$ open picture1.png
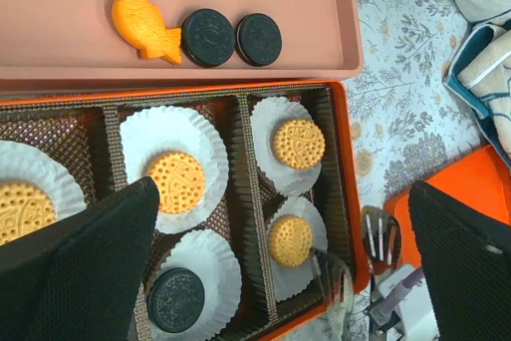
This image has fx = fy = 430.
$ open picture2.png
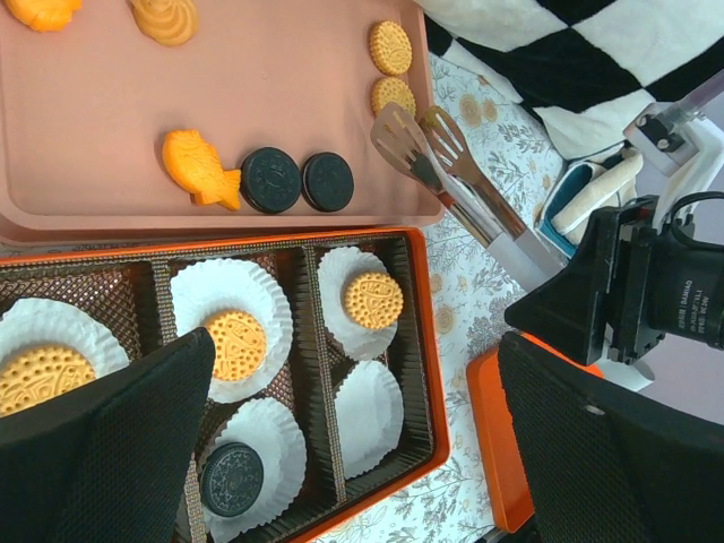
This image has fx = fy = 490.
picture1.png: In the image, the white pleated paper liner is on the left.
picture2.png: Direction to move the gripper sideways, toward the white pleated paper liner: left.
